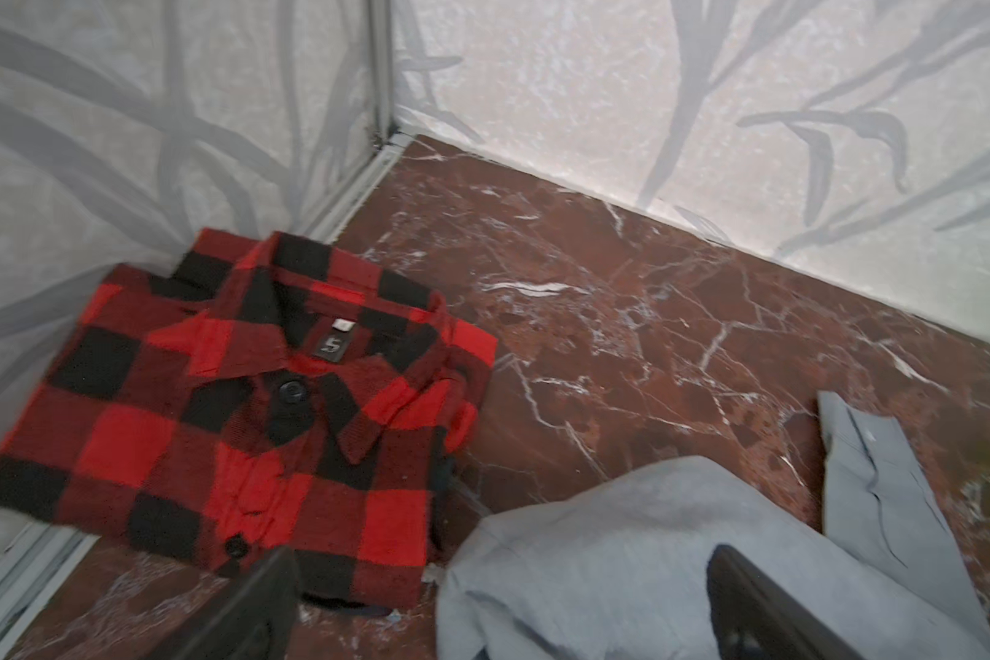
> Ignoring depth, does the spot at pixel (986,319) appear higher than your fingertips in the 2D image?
yes
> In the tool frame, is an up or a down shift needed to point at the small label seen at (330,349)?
down
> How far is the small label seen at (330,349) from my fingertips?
around 22.9 cm
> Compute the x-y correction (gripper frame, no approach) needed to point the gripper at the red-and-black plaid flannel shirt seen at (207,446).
left: 16.3 cm, then down: 6.7 cm
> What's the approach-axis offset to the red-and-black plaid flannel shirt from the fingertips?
around 12.2 cm
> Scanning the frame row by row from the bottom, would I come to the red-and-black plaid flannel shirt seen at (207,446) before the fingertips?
no
